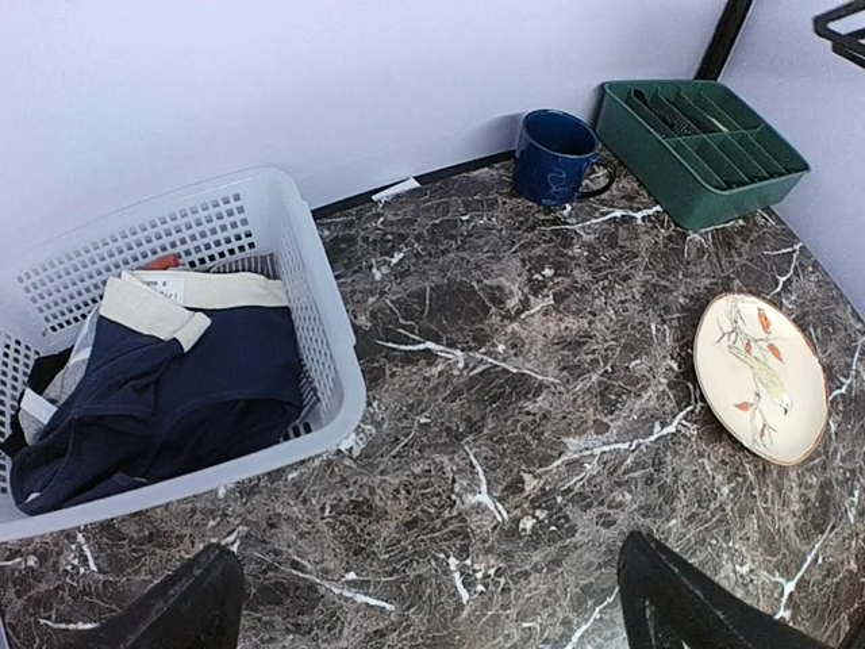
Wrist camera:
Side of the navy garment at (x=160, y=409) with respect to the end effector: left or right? For the navy garment at (x=160, y=409), it's left.
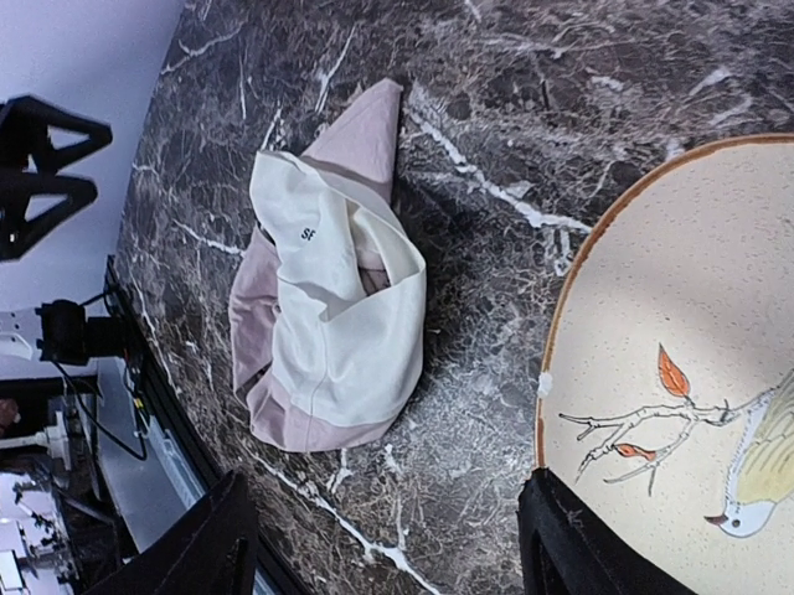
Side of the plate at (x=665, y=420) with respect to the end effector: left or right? For the plate at (x=665, y=420), it's right.
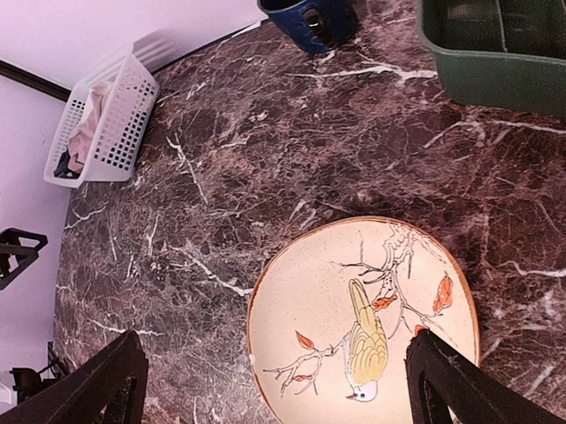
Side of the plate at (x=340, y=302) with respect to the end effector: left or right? For the plate at (x=340, y=302), it's right.
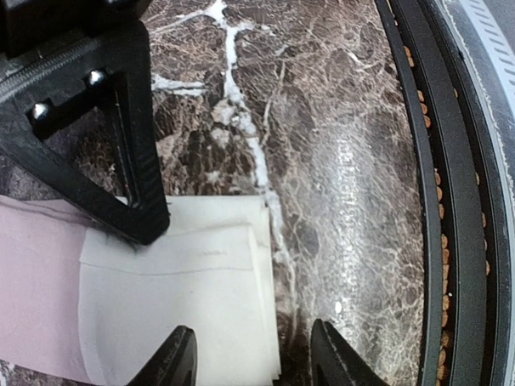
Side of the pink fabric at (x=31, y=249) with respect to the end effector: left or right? For the pink fabric at (x=31, y=249), it's left.
